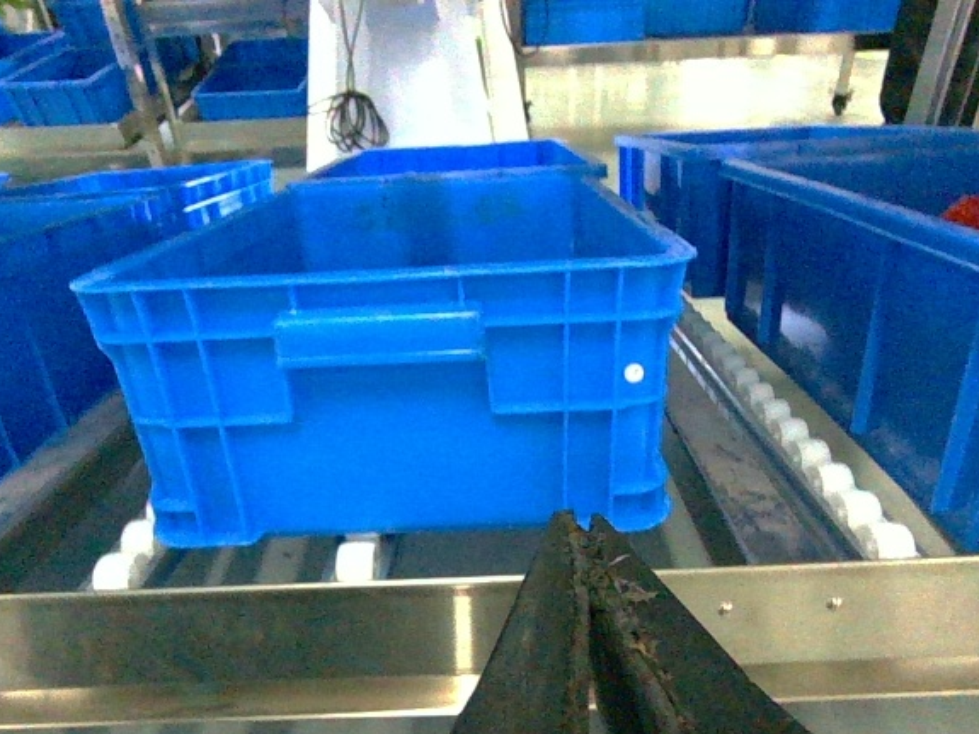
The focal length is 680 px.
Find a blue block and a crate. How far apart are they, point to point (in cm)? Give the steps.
Blue block: pixel (882, 302), depth ≈ 45.0 cm
Crate: pixel (400, 353), depth ≈ 33.9 cm
Difference across the image ≈ 31.0 cm
Depth difference = 45.0 − 33.9 = 11.1 cm
Straight-line distance = √(difference across the image² + depth difference²) = √(31.0² + 11.1²) = 32.9 cm
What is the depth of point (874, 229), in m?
0.446
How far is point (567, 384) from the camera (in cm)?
36.2
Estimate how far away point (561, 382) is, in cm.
36.2
